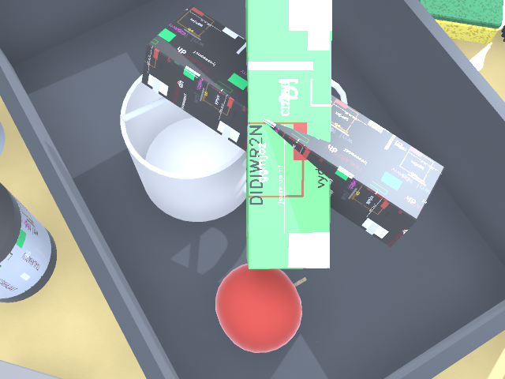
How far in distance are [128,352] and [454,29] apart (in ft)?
1.20

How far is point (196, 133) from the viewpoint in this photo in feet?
1.63

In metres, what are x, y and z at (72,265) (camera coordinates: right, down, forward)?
(-0.134, 0.056, 0.464)

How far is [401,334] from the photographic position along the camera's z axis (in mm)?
444

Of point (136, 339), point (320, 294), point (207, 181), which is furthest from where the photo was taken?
point (320, 294)

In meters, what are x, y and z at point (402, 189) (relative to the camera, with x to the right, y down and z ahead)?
(0.086, 0.000, 0.359)

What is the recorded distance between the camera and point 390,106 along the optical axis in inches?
19.59

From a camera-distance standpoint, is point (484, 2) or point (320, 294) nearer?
point (320, 294)

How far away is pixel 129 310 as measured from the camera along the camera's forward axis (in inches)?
13.21

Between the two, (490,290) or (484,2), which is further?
(484,2)

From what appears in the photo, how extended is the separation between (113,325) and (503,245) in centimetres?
28.5

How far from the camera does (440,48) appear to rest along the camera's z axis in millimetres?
396

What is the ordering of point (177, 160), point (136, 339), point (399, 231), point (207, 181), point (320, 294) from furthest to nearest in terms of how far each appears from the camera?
1. point (177, 160)
2. point (320, 294)
3. point (207, 181)
4. point (399, 231)
5. point (136, 339)

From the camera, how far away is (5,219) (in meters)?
0.38

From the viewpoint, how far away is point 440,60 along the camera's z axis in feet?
1.32

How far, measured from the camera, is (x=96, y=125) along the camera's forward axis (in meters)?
0.50

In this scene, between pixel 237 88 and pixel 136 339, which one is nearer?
pixel 136 339

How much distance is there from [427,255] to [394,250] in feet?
0.08

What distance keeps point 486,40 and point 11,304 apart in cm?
43.4

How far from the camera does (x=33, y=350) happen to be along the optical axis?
44.2 centimetres

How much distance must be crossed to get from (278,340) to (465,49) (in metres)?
0.30

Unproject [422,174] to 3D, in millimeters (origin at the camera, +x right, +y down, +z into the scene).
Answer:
(100, -9, 368)

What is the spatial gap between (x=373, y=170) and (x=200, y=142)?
0.575ft
